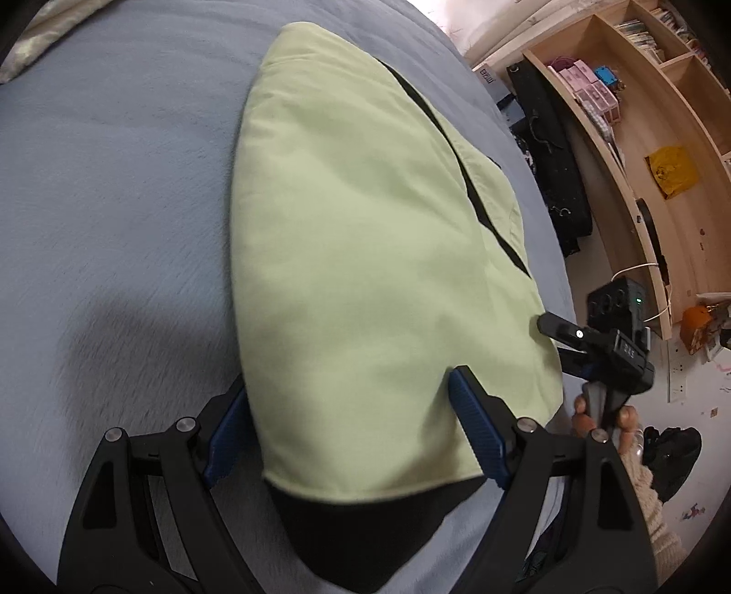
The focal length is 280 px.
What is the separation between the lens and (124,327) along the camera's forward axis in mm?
85

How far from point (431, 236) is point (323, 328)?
8.0 cm

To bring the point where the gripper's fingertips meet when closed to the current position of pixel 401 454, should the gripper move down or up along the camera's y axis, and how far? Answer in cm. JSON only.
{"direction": "down", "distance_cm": 2.9}

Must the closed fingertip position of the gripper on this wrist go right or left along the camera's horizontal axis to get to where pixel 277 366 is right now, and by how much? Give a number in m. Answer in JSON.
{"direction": "left", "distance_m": 0.028}

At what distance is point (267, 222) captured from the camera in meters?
0.10

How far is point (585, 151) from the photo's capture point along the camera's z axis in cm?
83.2

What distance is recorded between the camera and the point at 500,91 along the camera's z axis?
3.350 ft

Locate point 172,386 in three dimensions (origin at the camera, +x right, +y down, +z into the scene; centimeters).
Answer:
(-7.7, 3.9, 9.2)

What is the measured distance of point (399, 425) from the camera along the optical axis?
3.93 inches

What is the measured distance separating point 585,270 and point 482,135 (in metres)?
0.94

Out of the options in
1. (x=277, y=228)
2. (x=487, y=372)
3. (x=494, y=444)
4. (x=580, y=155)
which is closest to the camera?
(x=494, y=444)

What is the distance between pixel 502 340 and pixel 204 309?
171mm

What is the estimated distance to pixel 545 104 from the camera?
86.1cm

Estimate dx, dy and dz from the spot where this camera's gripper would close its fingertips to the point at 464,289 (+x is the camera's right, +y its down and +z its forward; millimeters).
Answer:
(57, -35, 18)

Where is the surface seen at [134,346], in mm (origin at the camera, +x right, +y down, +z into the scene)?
(-93, 23, 86)

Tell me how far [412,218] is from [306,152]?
0.203 feet

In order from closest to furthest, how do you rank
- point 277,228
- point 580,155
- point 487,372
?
point 277,228 → point 487,372 → point 580,155

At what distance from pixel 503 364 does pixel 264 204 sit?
0.16 meters

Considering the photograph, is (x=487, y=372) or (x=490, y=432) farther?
(x=487, y=372)

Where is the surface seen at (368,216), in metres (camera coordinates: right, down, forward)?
(0.003, -0.033, 0.123)

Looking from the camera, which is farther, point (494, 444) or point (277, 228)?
point (277, 228)

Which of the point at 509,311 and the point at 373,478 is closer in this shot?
the point at 373,478

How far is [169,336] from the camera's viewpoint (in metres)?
0.10

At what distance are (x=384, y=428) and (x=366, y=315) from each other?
44 mm

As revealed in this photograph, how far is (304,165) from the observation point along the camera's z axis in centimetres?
11.6

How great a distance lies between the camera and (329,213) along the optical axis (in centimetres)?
11.3

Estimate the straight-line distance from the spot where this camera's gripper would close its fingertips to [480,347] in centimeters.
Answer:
6.7
